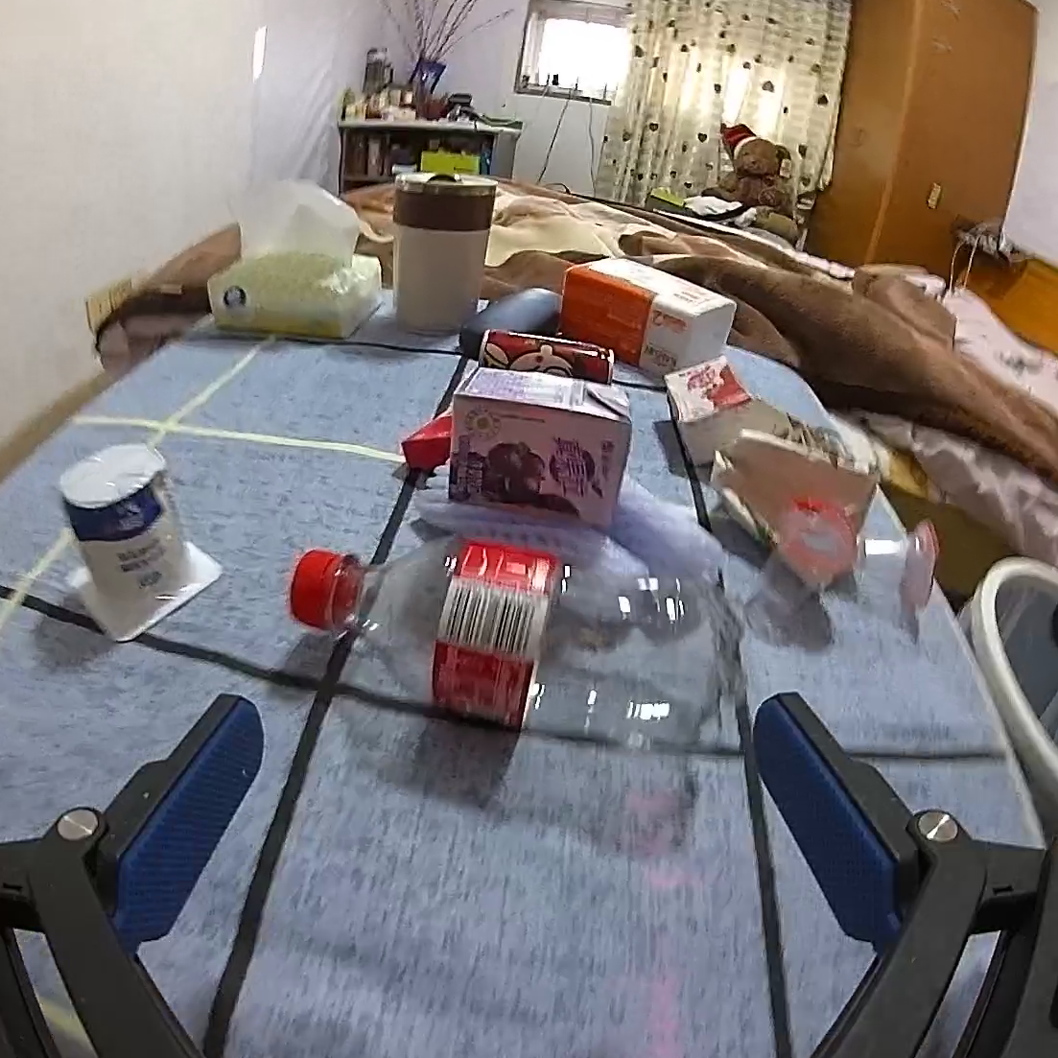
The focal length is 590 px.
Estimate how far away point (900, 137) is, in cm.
134.8
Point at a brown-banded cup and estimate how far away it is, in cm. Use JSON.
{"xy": [440, 252], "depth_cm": 43.5}
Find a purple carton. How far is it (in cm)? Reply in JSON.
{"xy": [539, 462], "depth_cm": 23.5}
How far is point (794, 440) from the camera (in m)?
0.30
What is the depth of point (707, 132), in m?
2.09
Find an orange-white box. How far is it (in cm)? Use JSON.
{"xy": [645, 313], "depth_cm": 44.1}
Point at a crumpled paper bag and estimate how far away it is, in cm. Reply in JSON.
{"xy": [794, 481], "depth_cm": 28.8}
